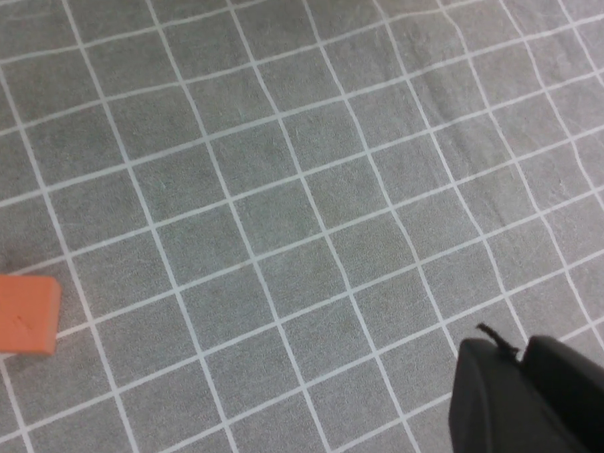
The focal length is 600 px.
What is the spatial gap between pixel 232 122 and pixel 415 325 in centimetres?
16.9

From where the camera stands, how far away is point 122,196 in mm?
347

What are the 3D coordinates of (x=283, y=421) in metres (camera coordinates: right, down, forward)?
(-0.010, 0.109, 0.337)

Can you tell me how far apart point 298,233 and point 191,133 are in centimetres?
8.9

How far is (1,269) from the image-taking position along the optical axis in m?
0.32

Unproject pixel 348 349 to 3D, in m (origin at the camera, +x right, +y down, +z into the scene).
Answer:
(0.027, 0.073, 0.359)

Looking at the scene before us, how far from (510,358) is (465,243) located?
0.30m

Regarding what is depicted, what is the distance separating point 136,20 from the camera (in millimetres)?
377

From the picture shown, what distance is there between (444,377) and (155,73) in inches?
10.10

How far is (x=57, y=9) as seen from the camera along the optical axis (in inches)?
14.36

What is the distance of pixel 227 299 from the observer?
0.35m

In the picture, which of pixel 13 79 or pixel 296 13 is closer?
pixel 13 79

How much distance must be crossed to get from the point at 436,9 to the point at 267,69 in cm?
14.3

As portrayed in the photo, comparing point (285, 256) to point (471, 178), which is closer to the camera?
point (285, 256)

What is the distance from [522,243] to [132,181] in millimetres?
256

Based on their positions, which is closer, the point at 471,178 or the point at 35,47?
the point at 35,47

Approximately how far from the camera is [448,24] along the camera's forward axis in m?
0.45

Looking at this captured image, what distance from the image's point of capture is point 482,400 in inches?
3.83

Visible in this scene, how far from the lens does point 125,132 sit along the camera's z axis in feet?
1.17

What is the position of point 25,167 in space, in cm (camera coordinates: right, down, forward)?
(-15.6, -3.3, 33.7)

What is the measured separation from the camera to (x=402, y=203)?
1.296ft
